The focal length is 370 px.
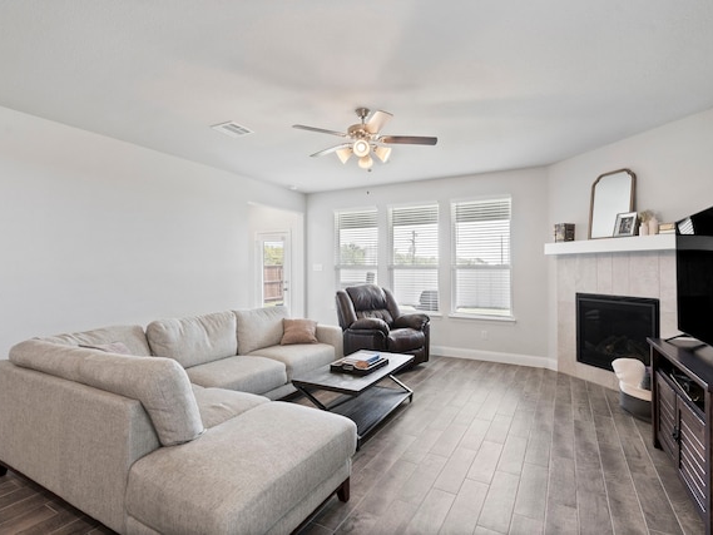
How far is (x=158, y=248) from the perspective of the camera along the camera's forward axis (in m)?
4.28

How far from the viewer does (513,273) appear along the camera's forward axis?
502 centimetres

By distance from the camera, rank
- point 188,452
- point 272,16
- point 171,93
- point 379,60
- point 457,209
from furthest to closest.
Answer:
point 457,209
point 171,93
point 379,60
point 272,16
point 188,452

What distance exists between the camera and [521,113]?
314cm

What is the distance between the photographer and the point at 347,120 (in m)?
3.30

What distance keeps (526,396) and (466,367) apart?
1.12 metres

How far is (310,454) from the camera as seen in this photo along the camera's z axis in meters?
1.73

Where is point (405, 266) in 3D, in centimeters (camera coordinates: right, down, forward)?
(78, -2, 583)

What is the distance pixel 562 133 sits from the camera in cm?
363

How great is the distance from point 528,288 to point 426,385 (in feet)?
6.64

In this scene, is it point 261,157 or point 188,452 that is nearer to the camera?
point 188,452

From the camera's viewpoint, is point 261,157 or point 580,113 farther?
point 261,157

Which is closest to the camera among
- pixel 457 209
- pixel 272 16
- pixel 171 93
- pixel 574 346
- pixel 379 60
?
pixel 272 16

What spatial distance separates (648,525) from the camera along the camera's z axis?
1.85m

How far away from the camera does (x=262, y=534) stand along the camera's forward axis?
1.45 m

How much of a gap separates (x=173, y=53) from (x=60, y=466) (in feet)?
7.82

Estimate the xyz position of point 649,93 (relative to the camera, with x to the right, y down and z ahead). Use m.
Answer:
(2.26, -1.34, 2.78)

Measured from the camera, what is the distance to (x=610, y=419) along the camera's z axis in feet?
10.2

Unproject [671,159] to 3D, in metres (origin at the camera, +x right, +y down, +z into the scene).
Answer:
(2.99, -1.02, 3.43)

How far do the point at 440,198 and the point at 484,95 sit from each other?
8.90ft

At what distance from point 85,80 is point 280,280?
4.94 meters

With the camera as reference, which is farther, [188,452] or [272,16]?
[272,16]

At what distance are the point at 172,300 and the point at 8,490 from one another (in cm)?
241
